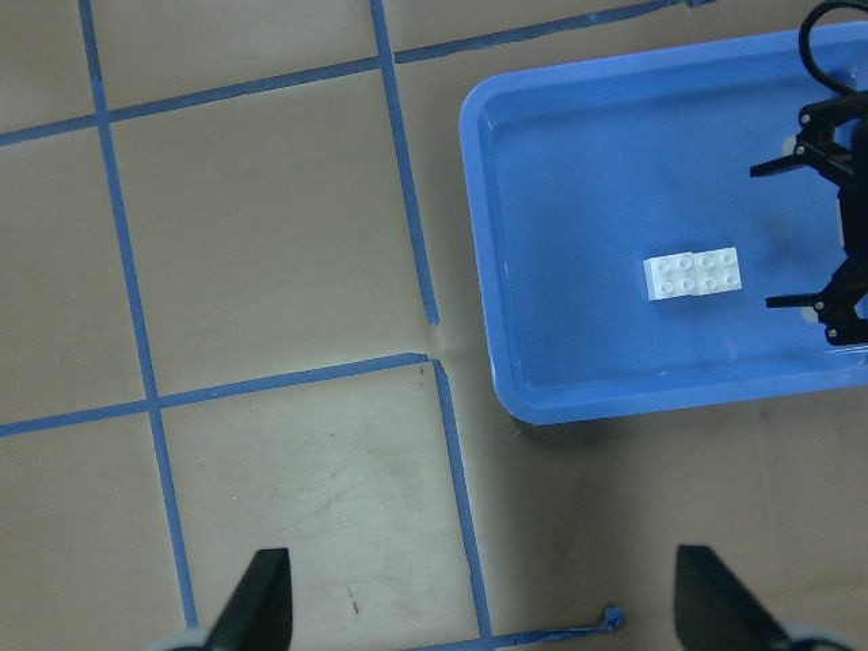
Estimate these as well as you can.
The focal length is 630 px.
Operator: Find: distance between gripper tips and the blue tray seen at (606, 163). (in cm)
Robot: 40.6 cm
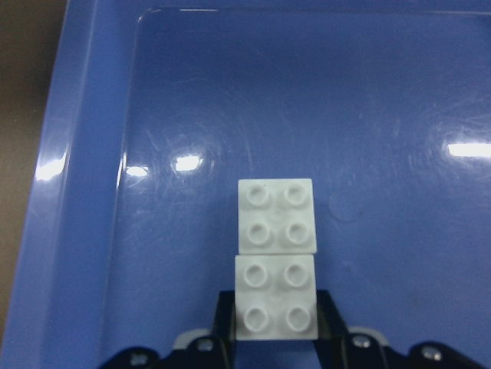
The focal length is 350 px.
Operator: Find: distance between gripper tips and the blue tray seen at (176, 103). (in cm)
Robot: 11.5 cm
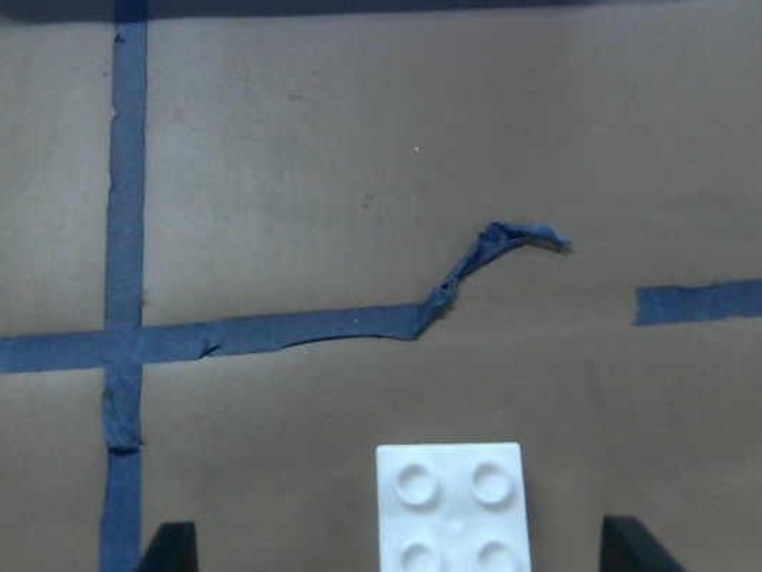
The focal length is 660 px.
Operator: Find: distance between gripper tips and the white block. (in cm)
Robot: 2.2 cm
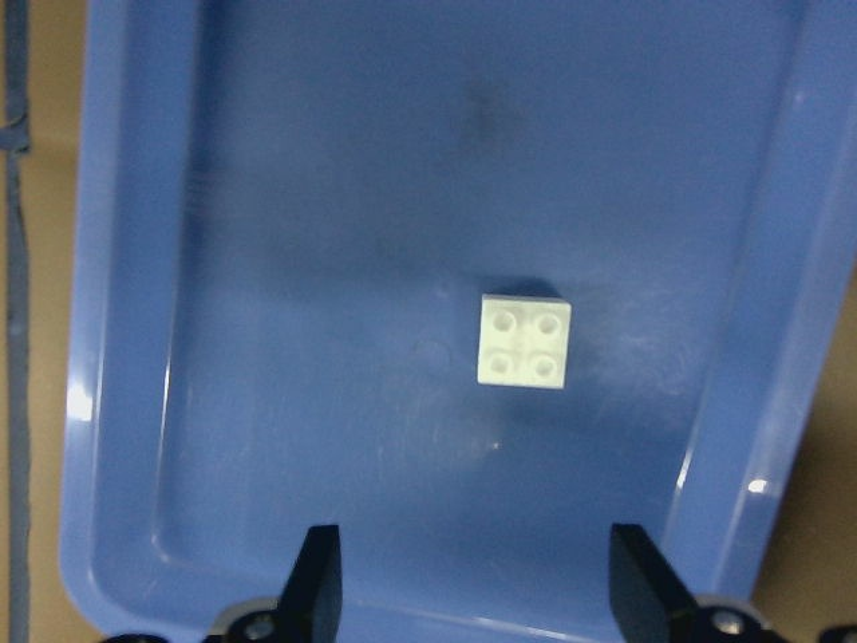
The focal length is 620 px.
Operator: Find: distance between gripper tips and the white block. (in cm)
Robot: 9.5 cm
